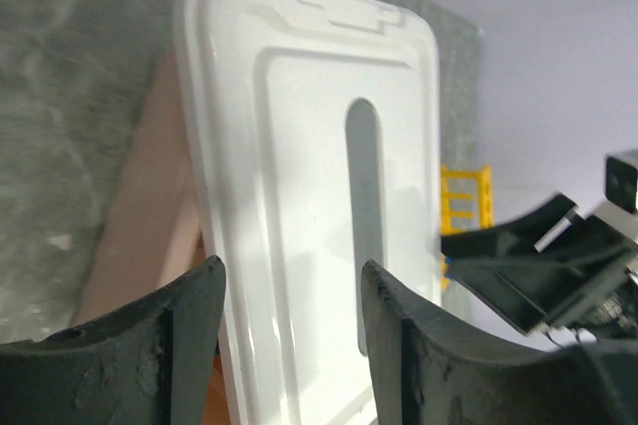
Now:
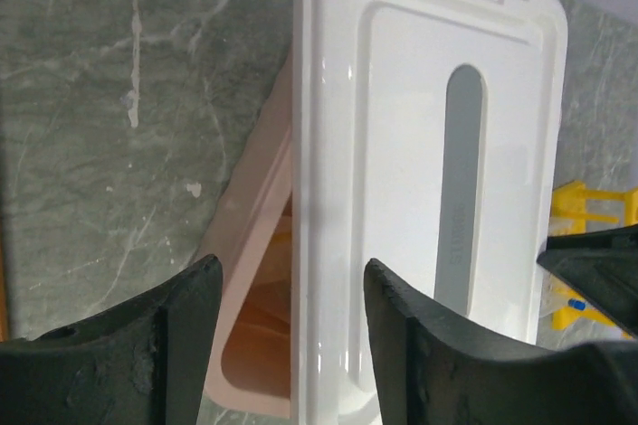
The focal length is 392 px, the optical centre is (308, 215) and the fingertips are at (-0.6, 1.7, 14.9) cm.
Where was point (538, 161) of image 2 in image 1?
[427, 175]
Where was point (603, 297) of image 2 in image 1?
[496, 297]
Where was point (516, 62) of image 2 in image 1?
[399, 86]
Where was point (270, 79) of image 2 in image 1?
[137, 101]
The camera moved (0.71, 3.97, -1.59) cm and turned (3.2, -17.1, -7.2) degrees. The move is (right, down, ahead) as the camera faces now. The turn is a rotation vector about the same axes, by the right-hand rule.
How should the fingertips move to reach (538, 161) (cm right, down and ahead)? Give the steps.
Match in image 1: (427, 175)
Lens distortion: small
Corrected for the turn = (427, 175) rotated by (-3.2, 17.1, 7.2) degrees = (575, 218)
Shift in y = 218 - 161 = 57 px
Pixels from centre = 218 - 215 = 3 px
Depth = (focal length * move down - pixels from centre * move ahead) / shift = (392 * 3.97 - 3 * (-1.59)) / 57 = (1556.24 - (-4.77)) / 57 = 1561.01 / 57 = 27.4 cm
Right of the camera: about 16.3 cm
Down from the camera: about -3.8 cm
Offset = (right, down, depth) - fingertips = (16.3, -3.8, 27.4) - (-0.6, 1.7, 14.9) = (16.9, -5.5, 12.5) cm
Would the fingertips close on that exact spot? no
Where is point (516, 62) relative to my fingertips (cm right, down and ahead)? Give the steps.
Match in image 1: (399, 86)
Lens distortion: small
Corrected for the turn = (399, 86) rotated by (-3.2, 17.1, 7.2) degrees = (550, 116)
Shift in y = 116 - 62 = 54 px
Pixels from centre = 116 - 215 = -99 px
Depth = (focal length * move down - pixels from centre * move ahead) / shift = (392 * 3.97 - (-99) * (-1.59)) / 54 = (1556.24 - 157.41) / 54 = 1398.83 / 54 = 25.9 cm
Right of the camera: about 13.9 cm
Down from the camera: about -10.2 cm
Offset = (right, down, depth) - fingertips = (13.9, -10.2, 25.9) - (-0.6, 1.7, 14.9) = (14.5, -11.9, 11.0) cm
Would the fingertips close on that exact spot? no
